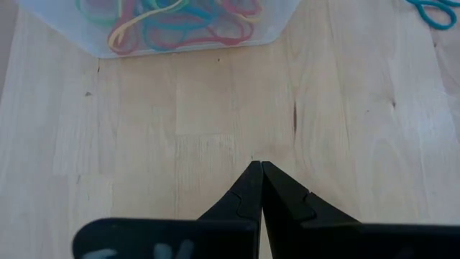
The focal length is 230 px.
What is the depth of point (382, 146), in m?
0.19
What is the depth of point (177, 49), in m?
0.20
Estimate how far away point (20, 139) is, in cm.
17.7
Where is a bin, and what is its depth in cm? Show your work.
Pixel: (279, 21)
Endpoints: (54, 29), (283, 29)
Size in the image = 283 - 54 = 229 px
Actual size ≈ 16.8 cm
Depth = focal length × actual size / size in the image = 230 × 16.8 / 229 = 16.9 cm
